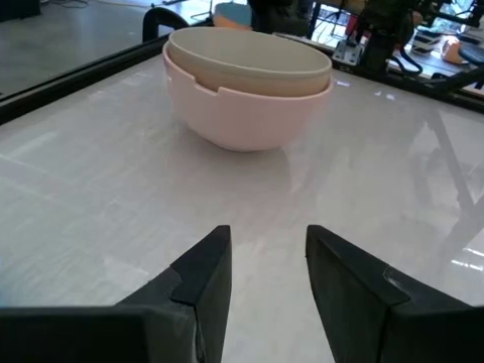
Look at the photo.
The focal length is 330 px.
**Question:** How far does the pale cream bowl at <251, 50> sit from the gripper fingertips? Use centimeters. Answer in a sentence.
**Answer:** I estimate 34.3cm.

